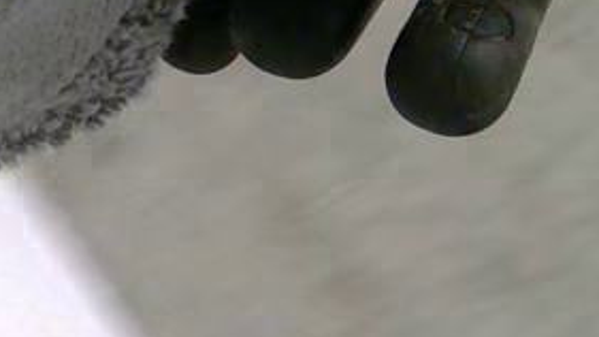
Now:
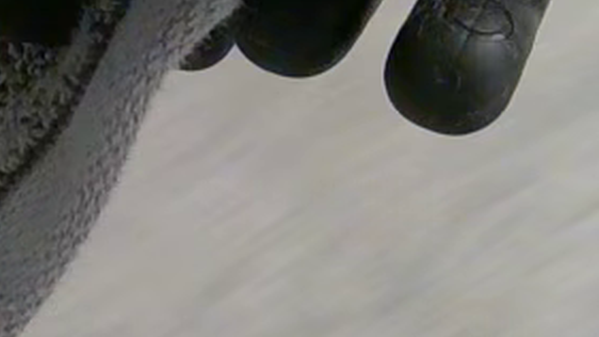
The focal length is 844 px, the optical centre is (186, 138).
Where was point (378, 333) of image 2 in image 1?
out of view
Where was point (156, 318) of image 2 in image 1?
[463, 200]
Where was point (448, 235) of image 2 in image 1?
out of view
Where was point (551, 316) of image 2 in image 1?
out of view
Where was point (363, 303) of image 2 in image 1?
out of view
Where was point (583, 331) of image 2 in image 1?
out of view
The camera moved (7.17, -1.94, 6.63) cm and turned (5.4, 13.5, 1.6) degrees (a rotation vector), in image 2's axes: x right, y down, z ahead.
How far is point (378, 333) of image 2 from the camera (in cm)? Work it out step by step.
In image 1: out of view, so can't triangulate
Depth: about 53.2 cm
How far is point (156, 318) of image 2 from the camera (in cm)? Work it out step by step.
In image 1: (463, 200)
Lens distortion: small
With the camera's turn undone = (463, 200) rotated by (-5.4, -13.5, -1.6) degrees = (259, 271)
Shift in x = 259 - 156 = 103 px
Pixels from centre = 259 - 186 = 73 px
Depth = (focal length * move right - pixels from centre * move ahead) / shift = (844 * 7.17 - 73 * 6.63) / 103 = (6051.48 - 483.99) / 103 = 5567.49 / 103 = 54.1 cm
